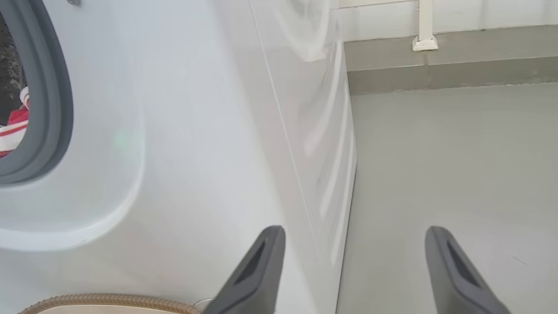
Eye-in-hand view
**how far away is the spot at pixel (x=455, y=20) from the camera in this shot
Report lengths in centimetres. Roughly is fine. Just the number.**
112

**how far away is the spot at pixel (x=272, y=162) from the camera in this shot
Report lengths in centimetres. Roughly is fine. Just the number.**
29

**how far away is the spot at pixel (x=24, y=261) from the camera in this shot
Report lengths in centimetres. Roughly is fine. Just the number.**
45

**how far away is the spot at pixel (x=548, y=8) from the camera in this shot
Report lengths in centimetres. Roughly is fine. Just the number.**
102

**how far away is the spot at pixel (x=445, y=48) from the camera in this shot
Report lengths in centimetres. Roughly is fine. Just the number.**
105

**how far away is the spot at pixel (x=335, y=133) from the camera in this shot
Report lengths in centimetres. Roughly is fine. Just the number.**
55

